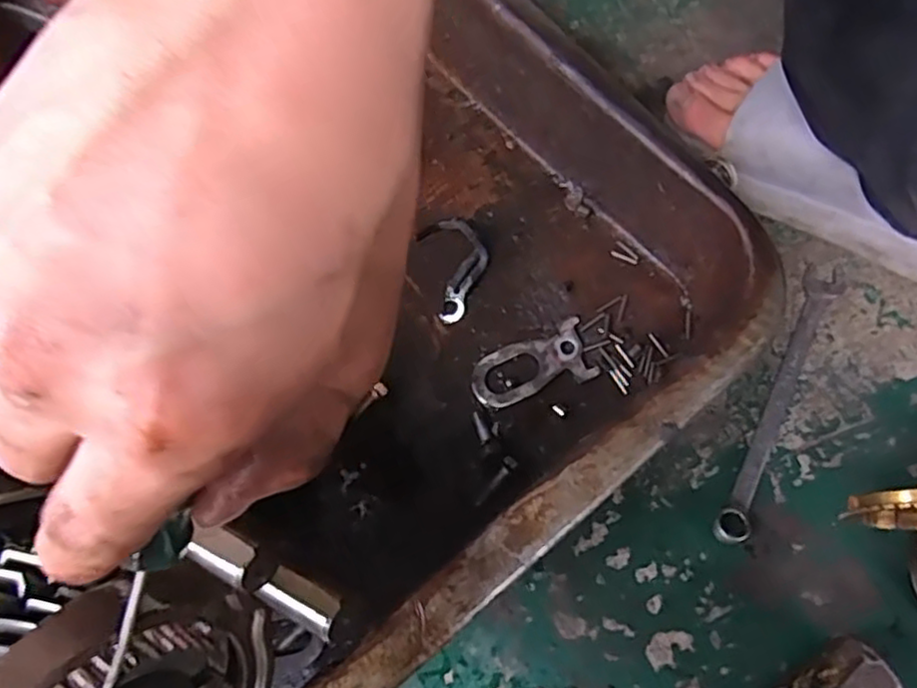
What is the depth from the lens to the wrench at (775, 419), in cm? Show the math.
Edges: (824, 276), (726, 544)
Physical span across the view ~ 17.7 cm
Span in the image = sqrt((824 - 726)**2 + (544 - 276)**2) = 285 px
Focal length ~ 690 px
Distance = focal length * physical span / span in the image = 690 * 17.7 / 285 = 42.9 cm
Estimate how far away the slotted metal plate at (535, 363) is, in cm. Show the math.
Edges: (471, 392), (583, 346)
Physical span across the view ~ 7.4 cm
Span in the image = sqrt((583 - 471)**2 + (392 - 346)**2) = 121 px
Distance = focal length * physical span / span in the image = 690 * 7.4 / 121 = 42.2 cm
